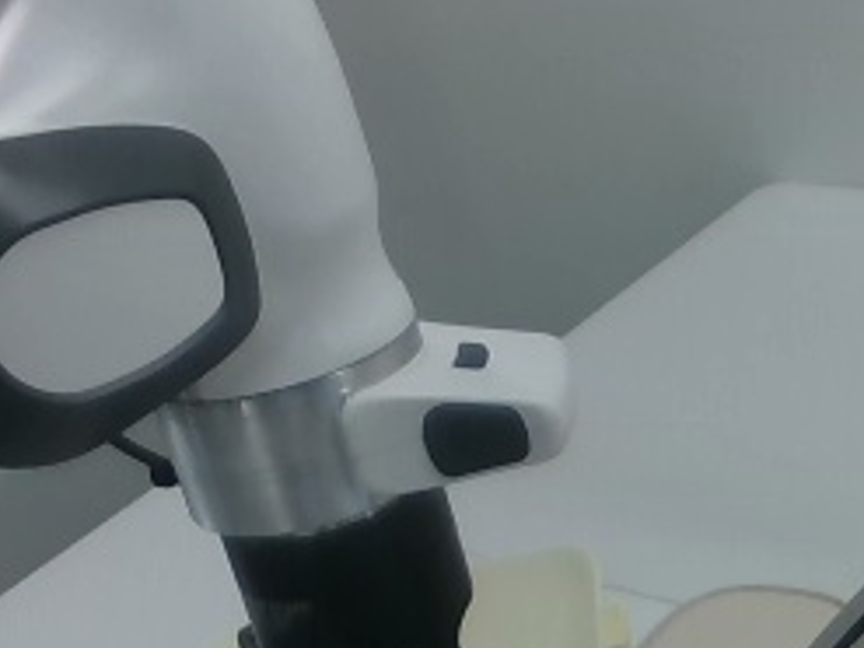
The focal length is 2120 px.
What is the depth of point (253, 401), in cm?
63.6
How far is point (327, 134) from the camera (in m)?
0.62
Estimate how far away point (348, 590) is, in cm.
67.2
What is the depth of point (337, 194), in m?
0.63
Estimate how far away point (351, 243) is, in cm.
64.0
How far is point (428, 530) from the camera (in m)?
0.68
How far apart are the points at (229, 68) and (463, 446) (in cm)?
13.2
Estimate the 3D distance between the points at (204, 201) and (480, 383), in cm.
10.5
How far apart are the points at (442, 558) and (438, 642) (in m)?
0.03
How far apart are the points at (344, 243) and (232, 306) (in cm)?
4.9
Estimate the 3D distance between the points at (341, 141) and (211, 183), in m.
0.05
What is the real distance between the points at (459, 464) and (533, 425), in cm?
2.6
